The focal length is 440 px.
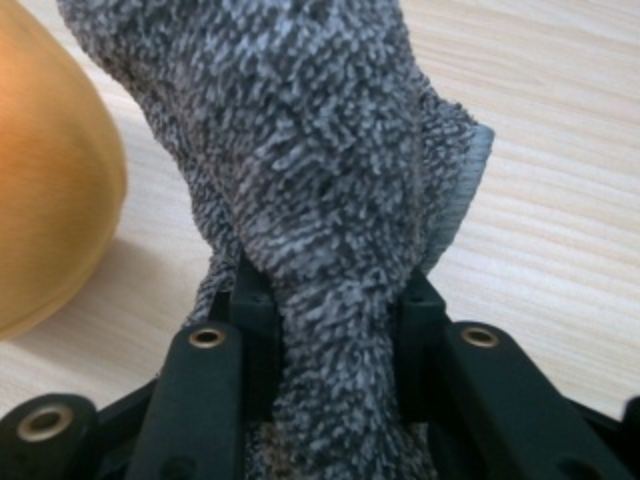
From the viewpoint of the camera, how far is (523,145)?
23.3 cm

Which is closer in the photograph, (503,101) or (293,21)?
(293,21)

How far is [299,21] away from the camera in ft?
0.221

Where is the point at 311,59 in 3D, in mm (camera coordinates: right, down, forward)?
(-2, -29, 69)

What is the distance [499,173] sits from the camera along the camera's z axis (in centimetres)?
22.4

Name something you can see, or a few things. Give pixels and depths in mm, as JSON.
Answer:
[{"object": "grey cloth", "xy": [327, 149], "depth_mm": 72}]

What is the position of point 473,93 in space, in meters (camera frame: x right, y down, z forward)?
(0.083, -0.080, 0.246)

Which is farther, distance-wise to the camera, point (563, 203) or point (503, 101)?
point (503, 101)

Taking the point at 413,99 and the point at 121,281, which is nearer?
the point at 413,99

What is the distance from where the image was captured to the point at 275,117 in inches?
2.77

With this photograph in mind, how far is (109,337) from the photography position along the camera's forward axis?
17.5 centimetres

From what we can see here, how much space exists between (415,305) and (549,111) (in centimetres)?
21.2

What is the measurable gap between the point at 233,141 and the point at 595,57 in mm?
270

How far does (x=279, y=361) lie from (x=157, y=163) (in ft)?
0.544

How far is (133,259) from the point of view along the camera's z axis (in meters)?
0.190

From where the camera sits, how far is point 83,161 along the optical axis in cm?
13.4

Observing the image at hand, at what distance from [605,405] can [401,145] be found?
0.536 feet

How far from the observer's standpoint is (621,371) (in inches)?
7.34
